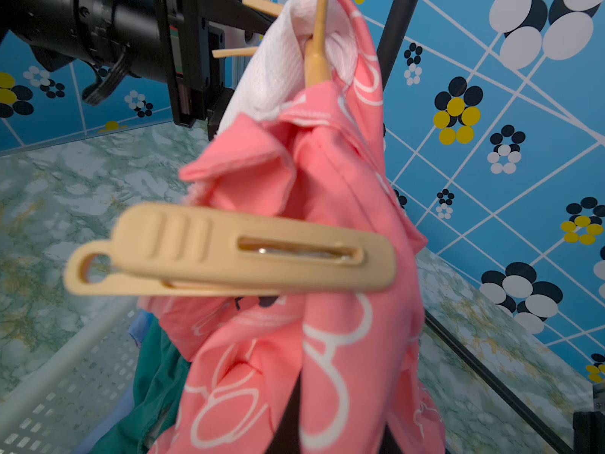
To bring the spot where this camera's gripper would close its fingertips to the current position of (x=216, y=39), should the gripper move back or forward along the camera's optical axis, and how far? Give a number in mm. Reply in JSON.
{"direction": "forward", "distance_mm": 109}

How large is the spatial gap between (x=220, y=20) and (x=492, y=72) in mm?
472

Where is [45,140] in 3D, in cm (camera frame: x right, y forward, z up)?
(-52.8, 57.1, 16.7)

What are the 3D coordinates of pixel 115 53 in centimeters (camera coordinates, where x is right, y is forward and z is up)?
(-13.6, 19.7, 11.9)

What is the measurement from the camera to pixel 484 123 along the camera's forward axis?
44.9 centimetres

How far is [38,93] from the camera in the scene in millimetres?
539

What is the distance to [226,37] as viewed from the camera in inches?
8.09

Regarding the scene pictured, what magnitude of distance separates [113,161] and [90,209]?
131 millimetres

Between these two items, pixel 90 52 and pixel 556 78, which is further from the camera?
pixel 556 78

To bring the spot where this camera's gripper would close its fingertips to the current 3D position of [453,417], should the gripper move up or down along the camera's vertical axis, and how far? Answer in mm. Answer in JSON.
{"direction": "down", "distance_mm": 244}

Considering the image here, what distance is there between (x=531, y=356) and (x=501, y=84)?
0.524m

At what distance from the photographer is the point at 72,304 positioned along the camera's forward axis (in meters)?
0.379

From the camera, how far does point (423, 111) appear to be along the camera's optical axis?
51.4 centimetres

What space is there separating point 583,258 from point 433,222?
271 millimetres

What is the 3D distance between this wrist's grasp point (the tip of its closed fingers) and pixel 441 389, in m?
0.460

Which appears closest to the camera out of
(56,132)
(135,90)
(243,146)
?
(243,146)

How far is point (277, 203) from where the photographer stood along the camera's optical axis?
6.4 cm

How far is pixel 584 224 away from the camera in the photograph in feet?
1.335

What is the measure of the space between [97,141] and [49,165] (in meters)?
0.102

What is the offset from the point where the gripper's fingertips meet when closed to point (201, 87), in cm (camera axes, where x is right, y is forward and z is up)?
(-9.1, 10.6, 15.0)

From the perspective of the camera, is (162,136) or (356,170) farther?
(162,136)

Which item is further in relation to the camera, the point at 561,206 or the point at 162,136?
the point at 162,136

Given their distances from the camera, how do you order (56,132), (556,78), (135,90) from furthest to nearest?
(135,90)
(56,132)
(556,78)

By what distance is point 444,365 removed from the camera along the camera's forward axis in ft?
1.492

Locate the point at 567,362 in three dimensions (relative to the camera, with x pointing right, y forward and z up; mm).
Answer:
(590, 517, -282)

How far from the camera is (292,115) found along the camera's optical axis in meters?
0.072

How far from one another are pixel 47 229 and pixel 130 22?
40.2 cm
